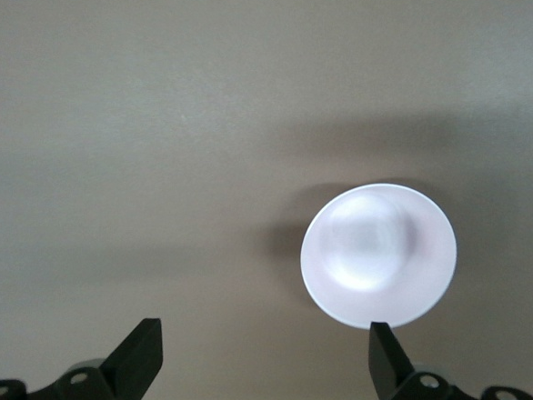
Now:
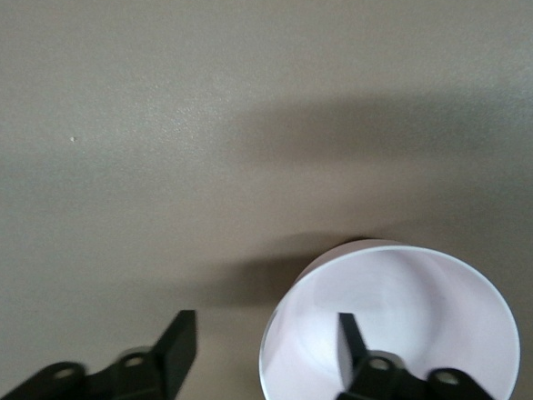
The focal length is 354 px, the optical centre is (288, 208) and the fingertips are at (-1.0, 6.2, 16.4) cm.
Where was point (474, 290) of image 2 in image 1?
[432, 218]
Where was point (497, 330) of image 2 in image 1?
[445, 242]
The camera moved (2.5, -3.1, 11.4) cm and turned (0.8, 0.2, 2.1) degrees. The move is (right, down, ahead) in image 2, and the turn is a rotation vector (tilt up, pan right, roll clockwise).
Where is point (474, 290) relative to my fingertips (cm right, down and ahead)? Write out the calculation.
Same point in image 1: (432, 218)
Lens distortion: small
Without the rotation = (432, 218) rotated by (-0.8, -0.2, -2.1) degrees = (431, 218)
Parallax in y = 218 - 290 = -72 px
Pixels from centre = 218 - 208 = 10 px
Depth = (focal length · move down - pixels from centre · move ahead) / parallax = (354 · (-3.1) - 10 · 11.4) / (-72) = (-1097.4 - 114) / (-72) = -1211.4 / (-72) = 16.8 cm
Right of the camera = (x - centre x) · depth / focal length = (474 - 288) · 16.8 / 354 = 8.8 cm
Down from the camera = (y - centre y) · depth / focal length = (290 - 208) · 16.8 / 354 = 3.9 cm
From the fingertips = (right, down, depth) - fingertips = (8.8, 3.9, 16.8) - (-1.0, 6.2, 16.4) = (9.8, -2.3, 0.4) cm
Between the fingers? no
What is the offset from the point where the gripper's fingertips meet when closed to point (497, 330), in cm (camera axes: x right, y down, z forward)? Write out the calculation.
Same point in image 1: (445, 242)
Lens distortion: small
Without the rotation = (445, 242) rotated by (-0.8, -0.2, -2.1) degrees = (445, 241)
Parallax in y = 241 - 330 = -89 px
Pixels from centre = 241 - 208 = 33 px
Depth = (focal length · move down - pixels from centre · move ahead) / parallax = (354 · (-3.1) - 33 · 11.4) / (-89) = (-1097.4 - 376.2) / (-89) = -1473.6 / (-89) = 16.6 cm
Right of the camera = (x - centre x) · depth / focal length = (497 - 288) · 16.6 / 354 = 9.8 cm
Down from the camera = (y - centre y) · depth / focal length = (330 - 208) · 16.6 / 354 = 5.7 cm
From the fingertips = (right, down, depth) - fingertips = (9.8, 5.7, 16.6) - (-1.0, 6.2, 16.4) = (10.8, -0.5, 0.2) cm
Between the fingers? no
